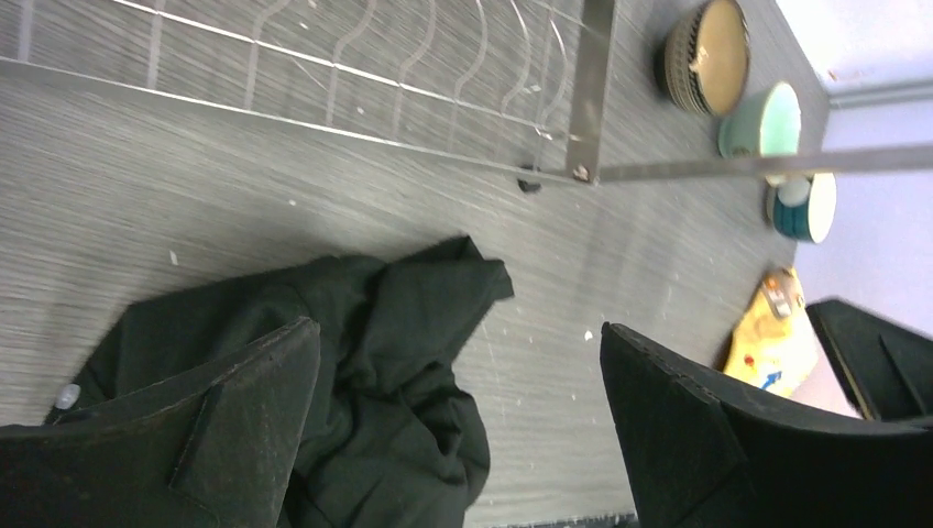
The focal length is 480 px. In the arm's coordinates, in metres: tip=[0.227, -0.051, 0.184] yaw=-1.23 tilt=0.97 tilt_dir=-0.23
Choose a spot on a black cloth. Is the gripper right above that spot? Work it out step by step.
Black cloth: at (390, 470)
Going straight down, the gripper lands at: (331, 287)
Gap right in the image ≈ 0.017 m
Gap up in the image ≈ -0.088 m
Image right, in the arm's axes = (cos(yaw), sin(yaw)) = (cos(-1.23), sin(-1.23)) = (0.334, -0.942)
Image up, in the arm's axes = (-sin(yaw), cos(yaw)) = (0.942, 0.334)
Move = gap right * image right + gap up * image up = 0.017 * (0.334, -0.942) + (-0.088) * (0.942, 0.334) = (-0.077, -0.045) m
Target = tip + move = (0.227, -0.051) + (-0.077, -0.045) = (0.150, -0.096) m
Length of the move = sqrt((-0.077)^2 + (-0.045)^2) = 0.089 m
Lined up (within 0.02 m)? 0.089 >= 0.02, so no
